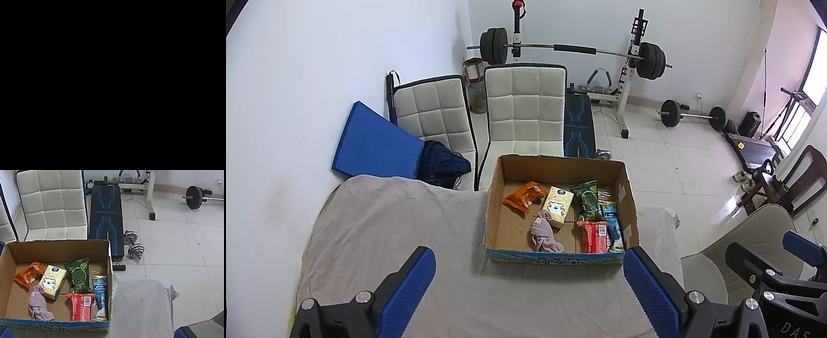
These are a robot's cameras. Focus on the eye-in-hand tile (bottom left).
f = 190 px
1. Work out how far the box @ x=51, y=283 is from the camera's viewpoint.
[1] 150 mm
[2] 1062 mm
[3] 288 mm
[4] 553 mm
4
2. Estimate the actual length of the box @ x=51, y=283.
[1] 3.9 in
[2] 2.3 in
1
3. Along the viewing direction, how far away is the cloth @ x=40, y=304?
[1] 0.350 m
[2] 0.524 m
2
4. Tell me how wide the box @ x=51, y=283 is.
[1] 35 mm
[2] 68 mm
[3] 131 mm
2
